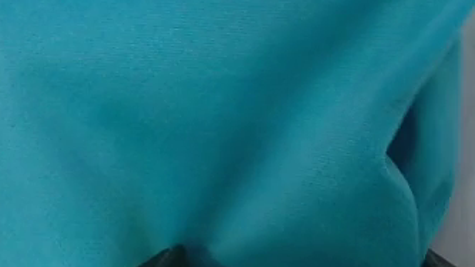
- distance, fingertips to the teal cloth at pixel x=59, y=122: 69 millimeters.
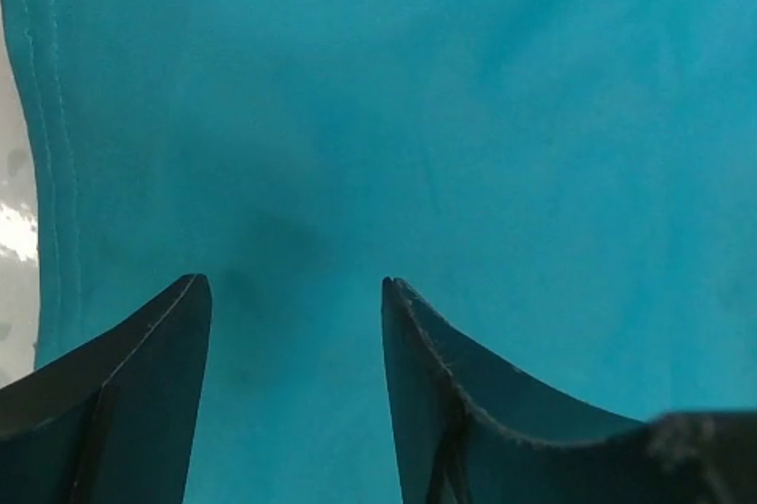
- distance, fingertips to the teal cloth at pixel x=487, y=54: 99 millimeters.
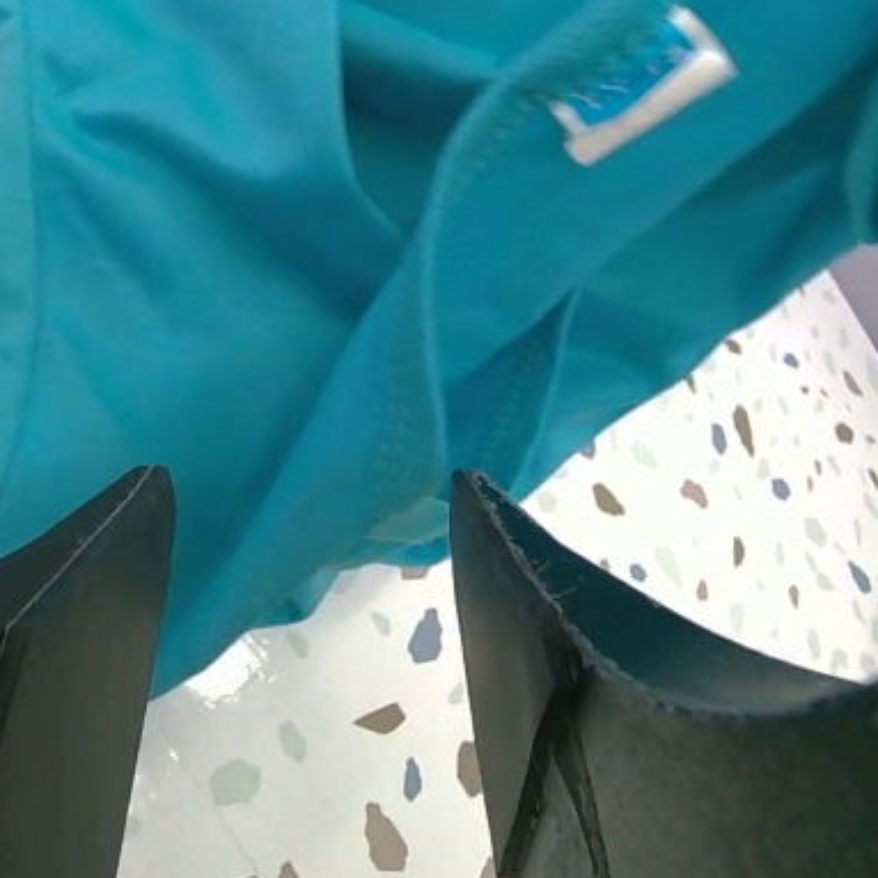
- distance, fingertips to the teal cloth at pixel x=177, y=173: 104 millimeters.
